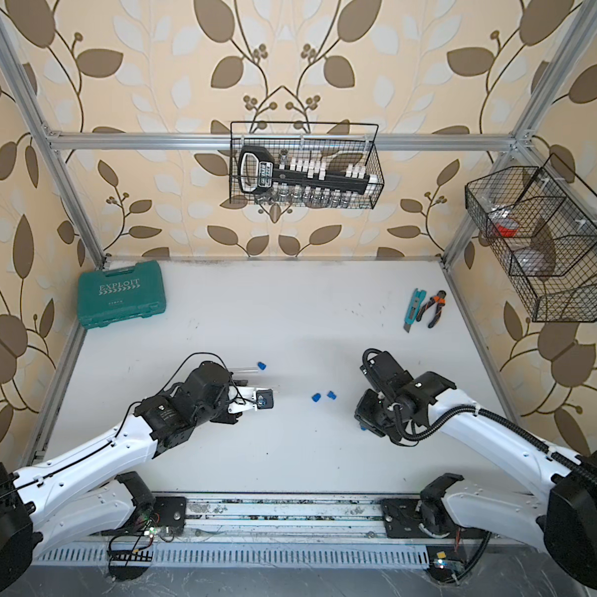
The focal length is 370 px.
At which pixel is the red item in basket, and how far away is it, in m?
(507, 227), 0.820 m
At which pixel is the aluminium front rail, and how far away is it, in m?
(219, 518), 0.766 m
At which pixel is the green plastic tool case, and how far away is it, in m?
(110, 295), 1.074 m
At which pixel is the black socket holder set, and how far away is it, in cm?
(257, 172), 86.3 cm
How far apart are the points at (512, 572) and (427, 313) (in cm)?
61.2
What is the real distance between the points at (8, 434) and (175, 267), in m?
0.64
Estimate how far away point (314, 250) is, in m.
1.24
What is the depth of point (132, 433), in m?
0.54
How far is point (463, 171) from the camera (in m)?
1.01
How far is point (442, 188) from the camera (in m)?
1.05
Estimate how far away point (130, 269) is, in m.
1.15
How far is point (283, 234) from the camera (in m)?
1.19
